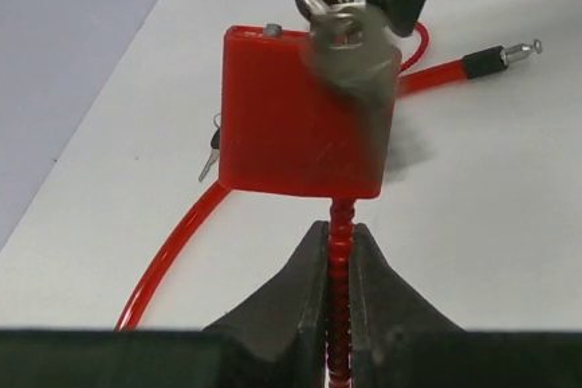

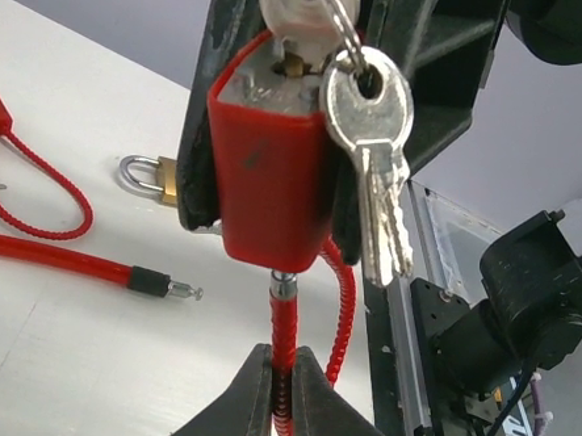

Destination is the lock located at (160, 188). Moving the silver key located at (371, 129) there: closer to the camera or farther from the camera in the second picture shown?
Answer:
farther
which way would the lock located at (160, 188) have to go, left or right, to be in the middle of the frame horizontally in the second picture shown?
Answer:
right
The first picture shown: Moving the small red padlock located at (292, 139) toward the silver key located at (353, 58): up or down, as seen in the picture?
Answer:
up
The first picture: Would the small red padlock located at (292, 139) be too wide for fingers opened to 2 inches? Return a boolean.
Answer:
false
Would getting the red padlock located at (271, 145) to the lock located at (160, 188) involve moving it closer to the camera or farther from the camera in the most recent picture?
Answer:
farther
